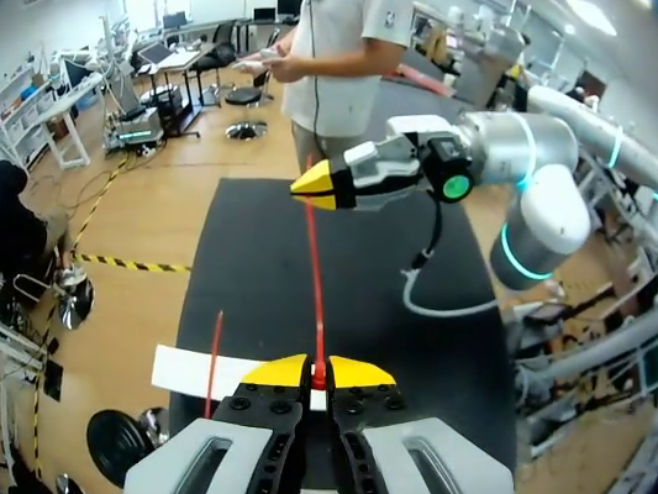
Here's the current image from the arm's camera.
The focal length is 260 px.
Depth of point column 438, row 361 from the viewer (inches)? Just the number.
17.3
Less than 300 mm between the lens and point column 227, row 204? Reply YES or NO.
NO
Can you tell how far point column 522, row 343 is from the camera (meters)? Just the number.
0.938
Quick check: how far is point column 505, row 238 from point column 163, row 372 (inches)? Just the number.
19.6
